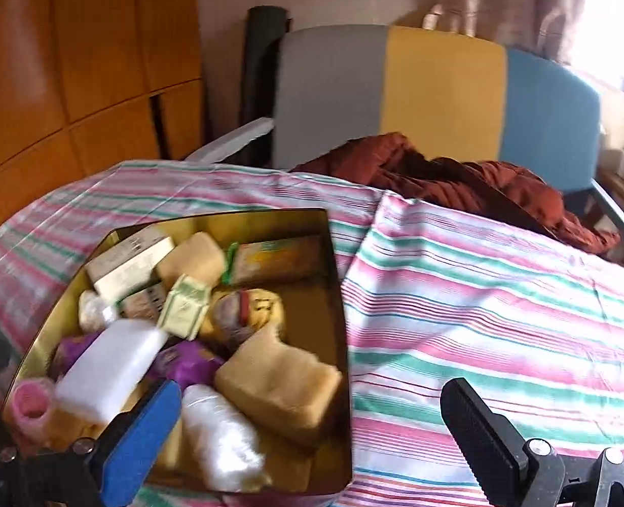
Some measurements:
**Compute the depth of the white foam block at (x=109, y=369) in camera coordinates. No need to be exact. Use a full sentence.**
The distance between the camera and the white foam block at (x=109, y=369) comes out to 17 centimetres.

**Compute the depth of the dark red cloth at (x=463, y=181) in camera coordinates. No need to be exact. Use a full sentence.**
The distance between the camera and the dark red cloth at (x=463, y=181) comes out to 54 centimetres.

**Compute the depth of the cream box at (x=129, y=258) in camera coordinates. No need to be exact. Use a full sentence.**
The distance between the camera and the cream box at (x=129, y=258) comes out to 29 centimetres.

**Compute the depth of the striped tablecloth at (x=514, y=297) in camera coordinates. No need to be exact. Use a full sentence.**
The distance between the camera and the striped tablecloth at (x=514, y=297) comes out to 30 centimetres.

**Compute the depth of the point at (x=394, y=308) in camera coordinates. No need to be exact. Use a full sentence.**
The distance between the camera and the point at (x=394, y=308) comes out to 29 centimetres.

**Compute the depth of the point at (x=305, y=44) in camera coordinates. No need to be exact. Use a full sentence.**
The distance between the camera and the point at (x=305, y=44) comes out to 91 centimetres.

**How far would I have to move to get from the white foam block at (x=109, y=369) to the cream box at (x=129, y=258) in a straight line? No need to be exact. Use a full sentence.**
The distance from the white foam block at (x=109, y=369) to the cream box at (x=129, y=258) is 15 centimetres.

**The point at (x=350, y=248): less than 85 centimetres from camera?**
Yes

